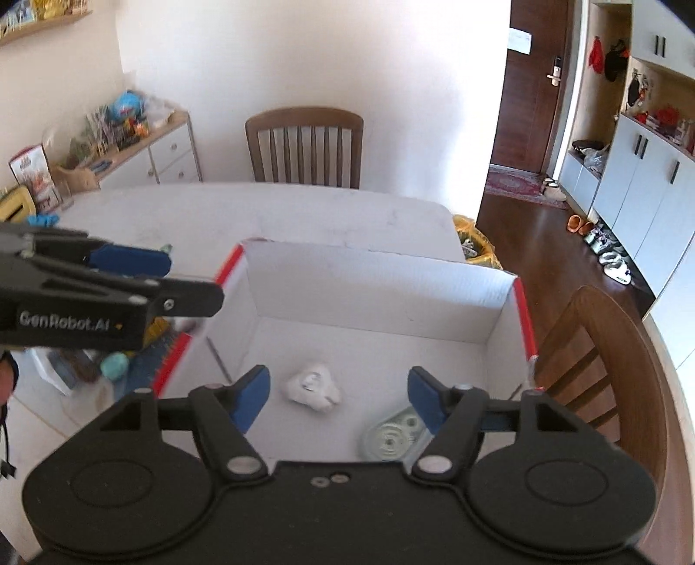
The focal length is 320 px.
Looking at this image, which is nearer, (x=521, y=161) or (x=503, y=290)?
(x=503, y=290)

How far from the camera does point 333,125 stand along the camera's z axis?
108.3 centimetres

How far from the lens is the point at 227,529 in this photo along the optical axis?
3.9cm

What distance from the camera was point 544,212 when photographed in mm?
2119

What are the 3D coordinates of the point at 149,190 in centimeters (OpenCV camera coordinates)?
(-48.6, -27.0, 68.3)

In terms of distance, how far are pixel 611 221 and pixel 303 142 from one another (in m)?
2.089

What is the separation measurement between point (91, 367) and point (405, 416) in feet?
1.233

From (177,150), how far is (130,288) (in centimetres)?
134.4

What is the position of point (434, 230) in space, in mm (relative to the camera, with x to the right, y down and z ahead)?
(158, -113, 526)

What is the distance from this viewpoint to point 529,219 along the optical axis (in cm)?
203.1

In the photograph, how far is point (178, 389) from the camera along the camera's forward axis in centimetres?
22.3

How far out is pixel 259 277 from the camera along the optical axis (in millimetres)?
346

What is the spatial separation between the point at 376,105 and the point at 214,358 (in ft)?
3.775

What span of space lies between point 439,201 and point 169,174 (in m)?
1.164

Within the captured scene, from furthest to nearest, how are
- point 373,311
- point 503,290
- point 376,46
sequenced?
point 376,46 > point 373,311 > point 503,290

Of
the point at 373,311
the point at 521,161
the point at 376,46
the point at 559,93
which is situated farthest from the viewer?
the point at 521,161

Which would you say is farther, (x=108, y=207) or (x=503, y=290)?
(x=108, y=207)

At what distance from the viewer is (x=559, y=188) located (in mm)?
2226

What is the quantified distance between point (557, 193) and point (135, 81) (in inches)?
120.47

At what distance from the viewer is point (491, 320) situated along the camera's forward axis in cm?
32.4

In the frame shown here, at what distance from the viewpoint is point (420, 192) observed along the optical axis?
1317 millimetres

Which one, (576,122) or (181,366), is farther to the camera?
(576,122)

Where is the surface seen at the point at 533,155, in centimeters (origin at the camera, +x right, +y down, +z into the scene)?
(180.4, -132.6, 243.4)
